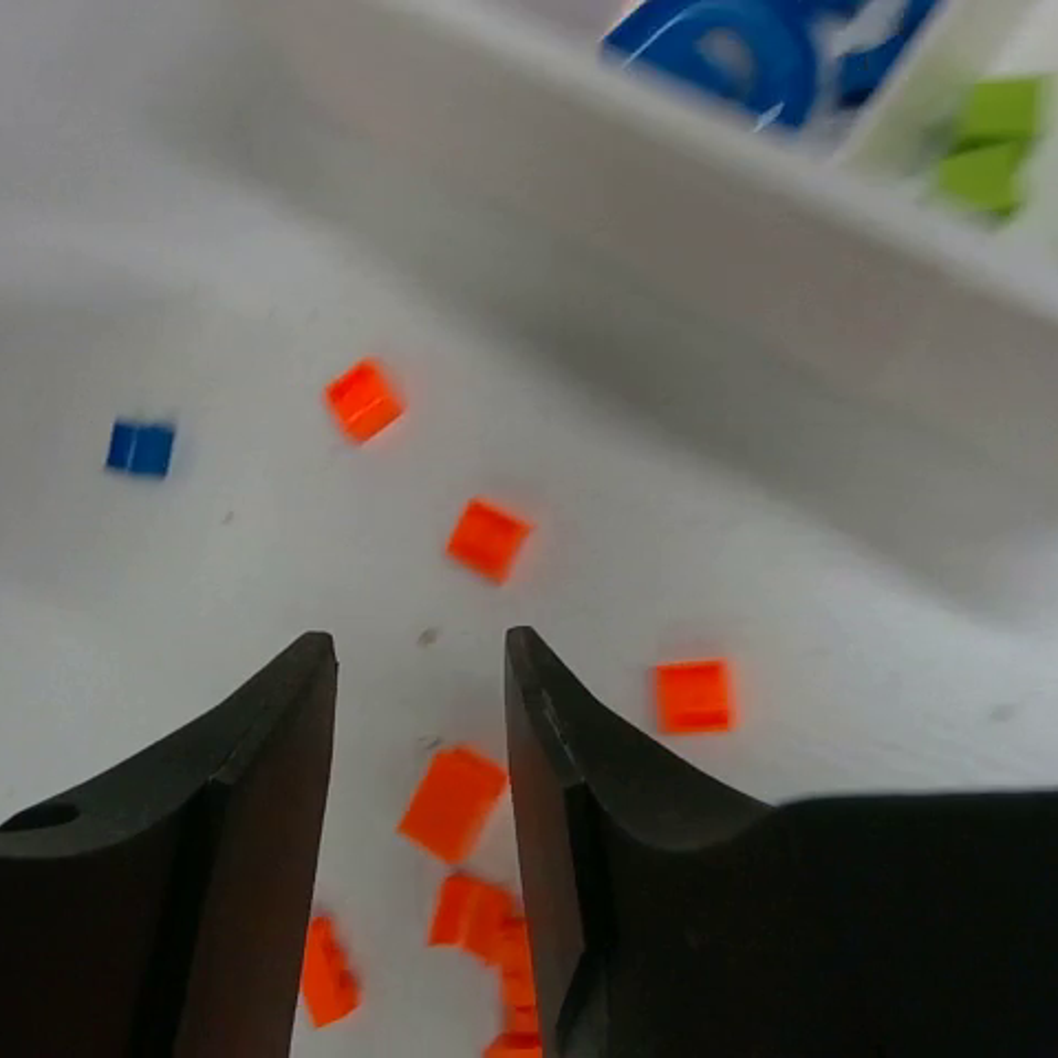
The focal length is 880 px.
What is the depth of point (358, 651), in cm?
23.1
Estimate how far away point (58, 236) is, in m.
0.288
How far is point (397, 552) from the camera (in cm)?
23.2
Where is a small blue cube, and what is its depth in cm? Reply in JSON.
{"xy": [139, 450], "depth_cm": 25.7}
